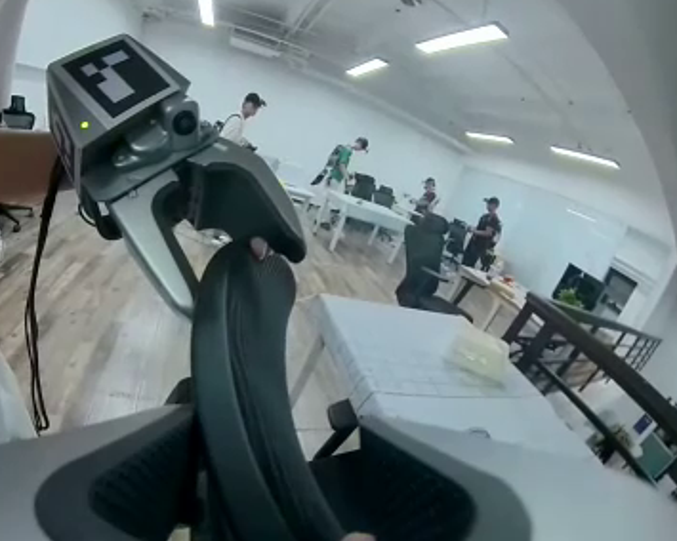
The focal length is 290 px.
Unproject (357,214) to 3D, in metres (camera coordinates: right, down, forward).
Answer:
(0.274, -0.780, 4.004)

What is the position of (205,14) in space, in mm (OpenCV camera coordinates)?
(-1720, -3715, 3004)

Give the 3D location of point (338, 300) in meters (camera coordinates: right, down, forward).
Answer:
(0.002, 0.107, 1.044)

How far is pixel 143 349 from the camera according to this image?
1.287 metres

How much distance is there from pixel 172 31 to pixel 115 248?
15.609ft

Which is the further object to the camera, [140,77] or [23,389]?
[23,389]

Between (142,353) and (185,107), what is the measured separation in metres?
1.538

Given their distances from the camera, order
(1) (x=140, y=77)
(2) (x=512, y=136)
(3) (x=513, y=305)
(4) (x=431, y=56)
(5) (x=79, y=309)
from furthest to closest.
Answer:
(2) (x=512, y=136), (4) (x=431, y=56), (3) (x=513, y=305), (5) (x=79, y=309), (1) (x=140, y=77)

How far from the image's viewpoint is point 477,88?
4.755 metres

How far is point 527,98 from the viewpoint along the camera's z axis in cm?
428.5

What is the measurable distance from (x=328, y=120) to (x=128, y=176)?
5.853 metres

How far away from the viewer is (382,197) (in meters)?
5.880

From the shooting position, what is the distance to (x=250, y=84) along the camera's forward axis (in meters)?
4.621

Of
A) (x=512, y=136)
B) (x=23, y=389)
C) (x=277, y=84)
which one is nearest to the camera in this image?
(x=23, y=389)

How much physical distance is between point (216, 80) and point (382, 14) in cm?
307.5

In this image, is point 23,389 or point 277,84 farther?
point 277,84

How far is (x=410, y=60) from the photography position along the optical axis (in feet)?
14.949

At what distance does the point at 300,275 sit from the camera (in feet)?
9.656

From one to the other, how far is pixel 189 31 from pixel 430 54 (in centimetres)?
426.8

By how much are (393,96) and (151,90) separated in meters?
6.368

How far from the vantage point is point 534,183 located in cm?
509.9

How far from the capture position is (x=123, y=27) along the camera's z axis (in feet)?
9.833

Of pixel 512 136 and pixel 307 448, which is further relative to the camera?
pixel 512 136
